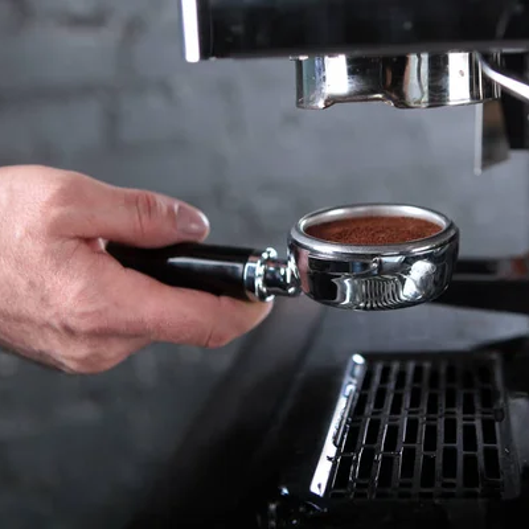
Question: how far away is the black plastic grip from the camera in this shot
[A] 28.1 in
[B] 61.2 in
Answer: A

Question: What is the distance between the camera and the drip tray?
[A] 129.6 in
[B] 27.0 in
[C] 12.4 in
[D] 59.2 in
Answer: B

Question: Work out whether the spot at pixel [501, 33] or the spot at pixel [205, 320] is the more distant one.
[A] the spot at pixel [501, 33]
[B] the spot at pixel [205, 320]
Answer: B

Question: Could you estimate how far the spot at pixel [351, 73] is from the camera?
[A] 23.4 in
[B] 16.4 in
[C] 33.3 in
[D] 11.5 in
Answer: A

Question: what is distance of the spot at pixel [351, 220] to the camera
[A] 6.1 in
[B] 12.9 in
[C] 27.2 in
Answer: C

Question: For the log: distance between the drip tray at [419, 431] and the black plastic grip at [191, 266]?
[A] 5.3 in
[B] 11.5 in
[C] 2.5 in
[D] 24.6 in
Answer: A

